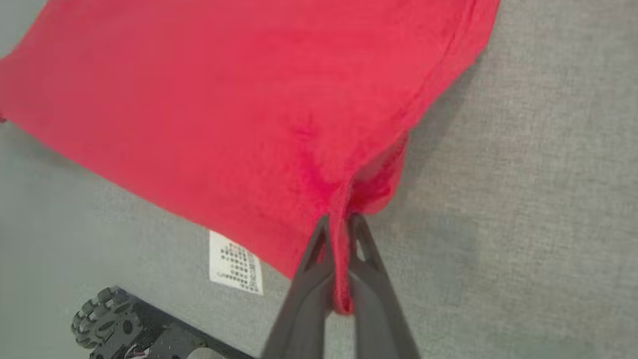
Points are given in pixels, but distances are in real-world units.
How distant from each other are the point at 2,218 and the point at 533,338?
0.521m

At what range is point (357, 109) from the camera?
0.182m

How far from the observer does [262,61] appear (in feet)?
0.699

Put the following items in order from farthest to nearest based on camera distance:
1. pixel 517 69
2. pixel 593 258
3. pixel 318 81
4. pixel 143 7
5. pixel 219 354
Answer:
pixel 143 7 → pixel 219 354 → pixel 318 81 → pixel 517 69 → pixel 593 258

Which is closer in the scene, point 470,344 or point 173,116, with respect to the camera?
point 470,344

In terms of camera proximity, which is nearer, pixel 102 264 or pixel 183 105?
pixel 183 105

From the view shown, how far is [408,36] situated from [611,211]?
138mm

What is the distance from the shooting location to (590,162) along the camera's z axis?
0.141m

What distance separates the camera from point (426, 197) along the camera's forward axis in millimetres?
168

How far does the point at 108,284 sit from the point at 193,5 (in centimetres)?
24.3

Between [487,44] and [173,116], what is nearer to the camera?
[487,44]

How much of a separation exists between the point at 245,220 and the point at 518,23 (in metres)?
0.193

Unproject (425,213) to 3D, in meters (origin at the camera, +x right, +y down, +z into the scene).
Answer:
(0.058, 0.019, 0.168)

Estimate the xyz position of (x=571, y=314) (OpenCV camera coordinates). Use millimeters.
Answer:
(120, 64, 136)

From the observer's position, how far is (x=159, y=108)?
0.787 feet

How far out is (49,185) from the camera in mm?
324

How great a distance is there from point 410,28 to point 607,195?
13.4cm

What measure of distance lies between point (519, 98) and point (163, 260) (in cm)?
26.7

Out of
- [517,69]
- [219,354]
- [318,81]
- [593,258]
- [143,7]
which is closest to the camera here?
[593,258]

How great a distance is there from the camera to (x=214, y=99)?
0.222 metres

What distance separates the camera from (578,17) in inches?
6.06

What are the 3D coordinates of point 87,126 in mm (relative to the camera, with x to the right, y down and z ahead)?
(-188, -43, 260)

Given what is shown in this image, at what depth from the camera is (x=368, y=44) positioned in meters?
0.188
